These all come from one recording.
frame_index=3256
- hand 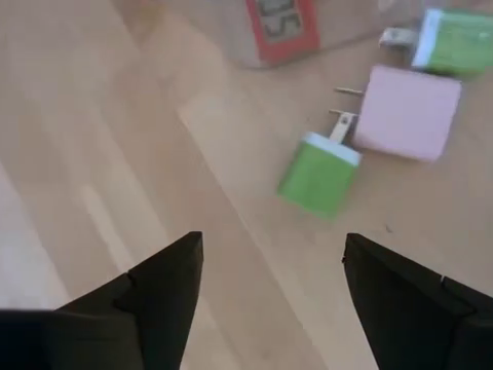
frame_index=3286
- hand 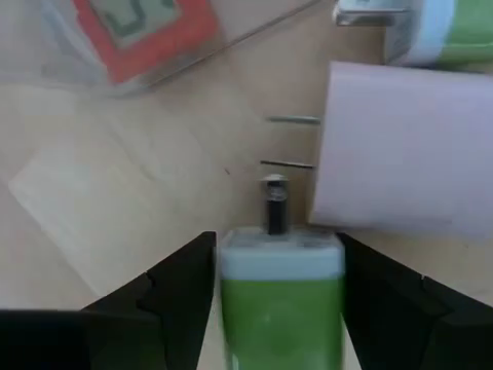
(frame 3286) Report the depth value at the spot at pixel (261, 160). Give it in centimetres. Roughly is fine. 11 cm
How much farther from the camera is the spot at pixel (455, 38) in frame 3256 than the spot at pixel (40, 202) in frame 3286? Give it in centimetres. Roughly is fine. 4 cm
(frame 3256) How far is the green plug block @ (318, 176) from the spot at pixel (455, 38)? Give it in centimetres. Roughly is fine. 9 cm
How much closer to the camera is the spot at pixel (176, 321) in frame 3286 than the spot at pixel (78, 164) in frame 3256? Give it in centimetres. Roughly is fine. 18 cm
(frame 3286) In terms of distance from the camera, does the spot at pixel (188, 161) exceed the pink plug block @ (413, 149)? Yes
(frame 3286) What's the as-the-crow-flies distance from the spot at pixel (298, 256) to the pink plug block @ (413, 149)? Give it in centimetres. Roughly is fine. 4 cm
